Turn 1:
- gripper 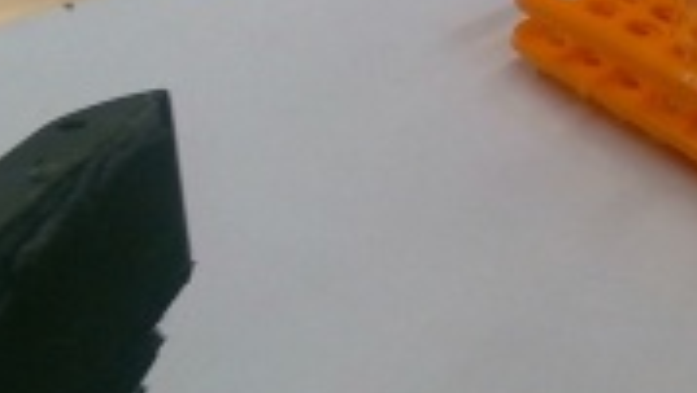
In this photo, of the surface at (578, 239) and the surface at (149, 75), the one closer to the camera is the surface at (578, 239).
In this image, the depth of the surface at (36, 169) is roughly 78 mm.
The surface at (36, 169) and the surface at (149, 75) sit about 329 mm from each other.
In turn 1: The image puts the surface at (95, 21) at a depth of 426 mm.
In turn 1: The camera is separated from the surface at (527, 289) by 312 mm.
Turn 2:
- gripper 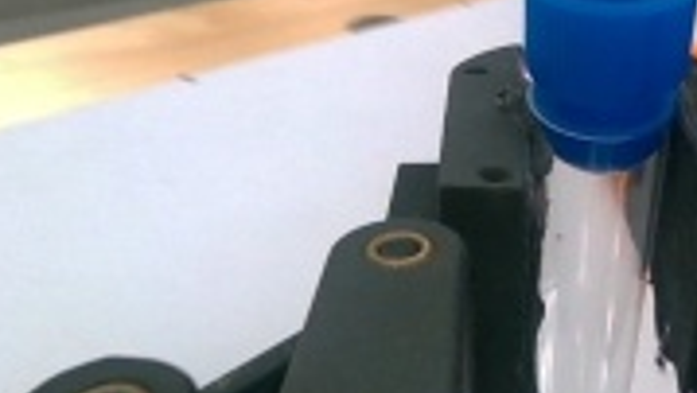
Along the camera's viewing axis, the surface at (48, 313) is 333 mm out.
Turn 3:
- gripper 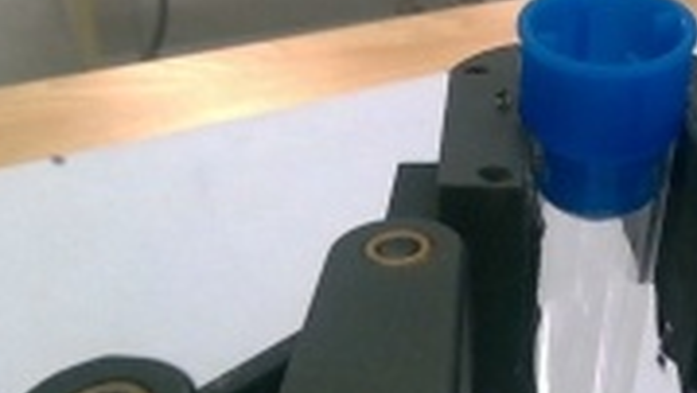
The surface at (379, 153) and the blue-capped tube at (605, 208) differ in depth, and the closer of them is the blue-capped tube at (605, 208).
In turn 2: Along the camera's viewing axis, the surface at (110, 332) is 329 mm out.
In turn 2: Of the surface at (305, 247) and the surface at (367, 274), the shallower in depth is the surface at (367, 274).
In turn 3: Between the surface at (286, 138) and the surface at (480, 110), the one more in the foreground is the surface at (480, 110).
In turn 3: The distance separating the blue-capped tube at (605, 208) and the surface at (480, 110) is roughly 18 mm.
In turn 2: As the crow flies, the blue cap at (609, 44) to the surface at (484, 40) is 456 mm.
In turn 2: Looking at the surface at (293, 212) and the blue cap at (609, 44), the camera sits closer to the blue cap at (609, 44).
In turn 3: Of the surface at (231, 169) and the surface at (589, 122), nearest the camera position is the surface at (589, 122).
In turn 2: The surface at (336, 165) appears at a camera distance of 413 mm.
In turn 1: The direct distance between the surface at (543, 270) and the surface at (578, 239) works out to 24 mm.
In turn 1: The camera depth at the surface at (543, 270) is 319 mm.
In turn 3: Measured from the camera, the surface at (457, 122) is 92 mm away.
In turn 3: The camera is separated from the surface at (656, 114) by 83 mm.
